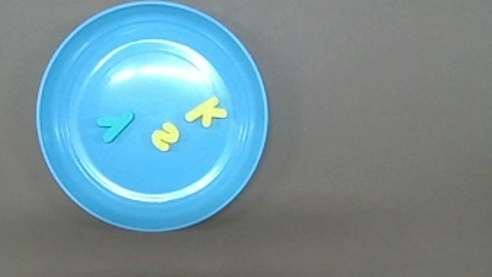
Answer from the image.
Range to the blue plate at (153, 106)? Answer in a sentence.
In this image, the depth of the blue plate at (153, 106) is roughly 497mm.
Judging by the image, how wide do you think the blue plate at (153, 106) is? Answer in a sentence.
The estimated width of the blue plate at (153, 106) is 197mm.
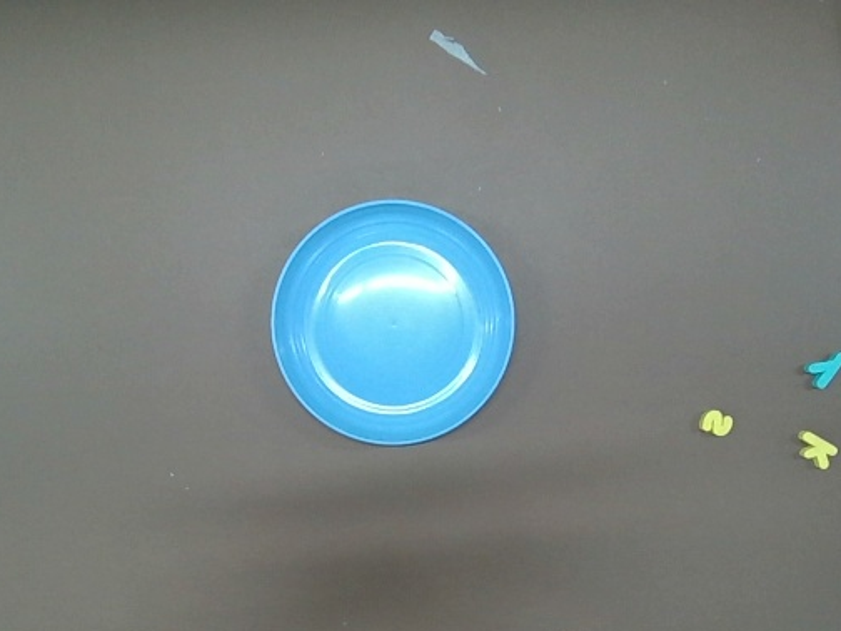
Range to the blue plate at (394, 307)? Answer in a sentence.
In this image, the depth of the blue plate at (394, 307) is roughly 540mm.
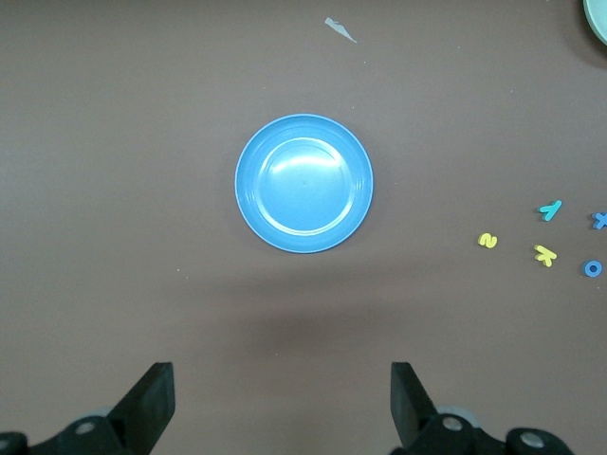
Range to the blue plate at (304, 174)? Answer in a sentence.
In this image, the depth of the blue plate at (304, 174) is roughly 539mm.
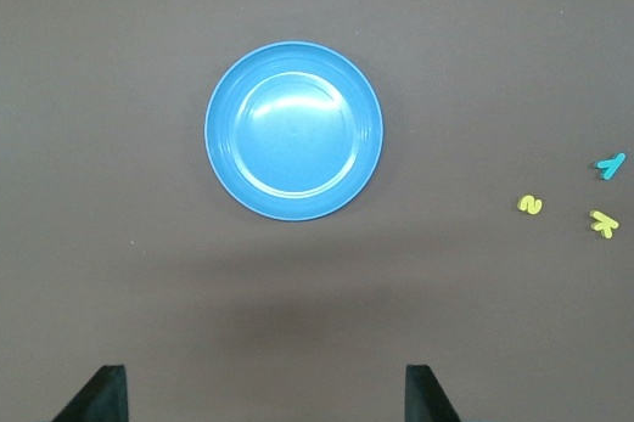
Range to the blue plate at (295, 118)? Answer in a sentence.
In this image, the depth of the blue plate at (295, 118) is roughly 538mm.
